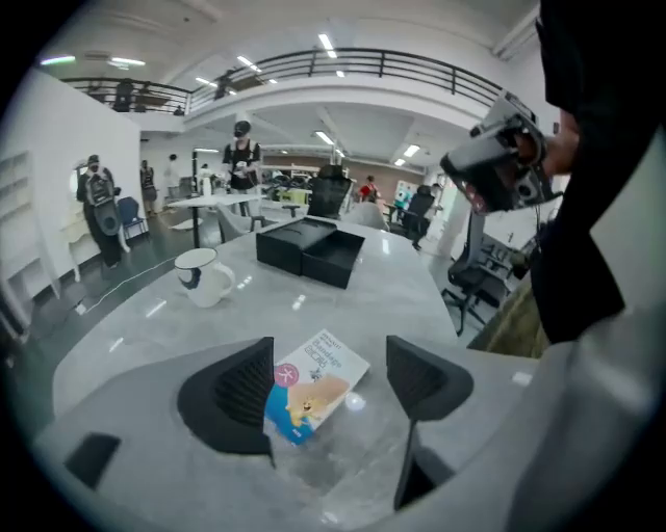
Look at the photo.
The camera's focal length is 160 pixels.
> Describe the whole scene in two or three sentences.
A wide-angle view shows a glossy light table with a colourful book or booklet between the gripper's dark jaws, a white mug to the left and a black box behind. At the right, a person in dark clothing holds a grey and black device. In the background is a large, bright room with office chairs, tables, several people and a railed upper level.
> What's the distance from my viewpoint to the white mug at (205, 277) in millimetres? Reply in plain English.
Somewhere near 216 mm.
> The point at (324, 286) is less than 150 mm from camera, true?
no
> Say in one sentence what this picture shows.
A gripper reaches over a pale, shiny table towards a small illustrated book or booklet, with a mug and a black box further back and a busy open workspace beyond.
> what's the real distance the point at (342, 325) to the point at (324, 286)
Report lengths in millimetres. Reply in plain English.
Just about 117 mm.
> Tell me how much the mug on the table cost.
The photo can't show its price.
